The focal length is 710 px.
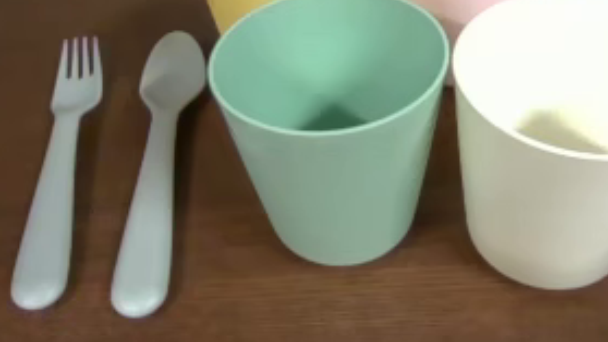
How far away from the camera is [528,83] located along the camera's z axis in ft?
0.847

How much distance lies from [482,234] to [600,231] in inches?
1.74

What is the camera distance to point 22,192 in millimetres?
320

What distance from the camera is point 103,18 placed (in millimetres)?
409

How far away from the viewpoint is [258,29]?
250 mm

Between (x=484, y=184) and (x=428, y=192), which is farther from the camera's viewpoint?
(x=428, y=192)

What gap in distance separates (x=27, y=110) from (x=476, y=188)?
0.237 metres

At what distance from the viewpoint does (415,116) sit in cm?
21.2

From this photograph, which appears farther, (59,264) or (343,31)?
(59,264)

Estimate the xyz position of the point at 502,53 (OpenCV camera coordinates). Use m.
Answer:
(0.068, -0.041, 0.244)

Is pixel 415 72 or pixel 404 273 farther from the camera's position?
pixel 404 273

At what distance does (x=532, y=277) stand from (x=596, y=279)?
0.079 ft

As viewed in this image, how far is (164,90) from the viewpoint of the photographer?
1.134ft

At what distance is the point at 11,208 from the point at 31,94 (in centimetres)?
7.8

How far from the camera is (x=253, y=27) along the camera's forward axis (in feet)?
0.812

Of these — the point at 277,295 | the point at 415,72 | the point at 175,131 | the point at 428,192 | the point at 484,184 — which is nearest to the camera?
the point at 484,184

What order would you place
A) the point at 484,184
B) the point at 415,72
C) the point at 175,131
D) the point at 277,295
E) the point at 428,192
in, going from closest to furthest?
the point at 484,184 < the point at 415,72 < the point at 277,295 < the point at 428,192 < the point at 175,131

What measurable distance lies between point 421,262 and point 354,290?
0.028 m

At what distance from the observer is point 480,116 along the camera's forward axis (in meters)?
0.205

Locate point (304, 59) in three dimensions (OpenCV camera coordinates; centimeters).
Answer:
(0.0, -4.3, 27.1)

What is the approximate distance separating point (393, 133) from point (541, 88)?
8.0cm

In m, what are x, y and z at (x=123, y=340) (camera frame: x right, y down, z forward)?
(-0.067, 0.063, 0.264)

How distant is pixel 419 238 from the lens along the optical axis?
0.920ft
